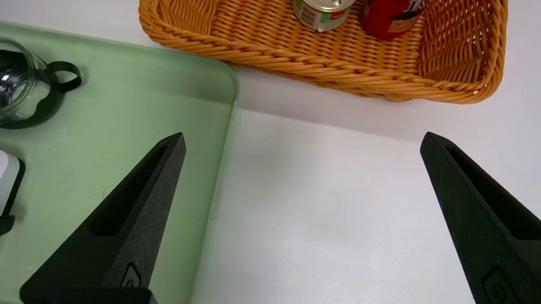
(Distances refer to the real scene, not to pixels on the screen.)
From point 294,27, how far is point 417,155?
0.187 meters

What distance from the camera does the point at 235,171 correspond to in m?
0.303

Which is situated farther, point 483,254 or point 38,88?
point 38,88

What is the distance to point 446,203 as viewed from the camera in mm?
98

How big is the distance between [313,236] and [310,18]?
0.216 meters

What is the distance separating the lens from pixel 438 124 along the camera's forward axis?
1.051 ft

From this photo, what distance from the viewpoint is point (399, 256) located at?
0.286 meters

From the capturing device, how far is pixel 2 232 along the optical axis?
0.869 ft

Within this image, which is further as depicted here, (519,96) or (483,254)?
(519,96)

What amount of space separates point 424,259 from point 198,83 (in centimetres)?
28.5

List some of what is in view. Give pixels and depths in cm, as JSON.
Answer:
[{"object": "cup", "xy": [5, 87], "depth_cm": 30.4}]

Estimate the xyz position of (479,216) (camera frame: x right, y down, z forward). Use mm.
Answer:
(55, 17, 79)

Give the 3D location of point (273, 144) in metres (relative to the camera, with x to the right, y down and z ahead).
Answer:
(0.003, -0.007, 0.311)

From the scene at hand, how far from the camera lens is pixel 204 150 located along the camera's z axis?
1.009ft

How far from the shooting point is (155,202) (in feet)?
0.295

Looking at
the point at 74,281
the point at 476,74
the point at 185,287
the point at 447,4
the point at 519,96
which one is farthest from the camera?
the point at 519,96

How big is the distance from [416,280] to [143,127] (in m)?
0.302

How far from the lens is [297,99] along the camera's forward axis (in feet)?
1.063
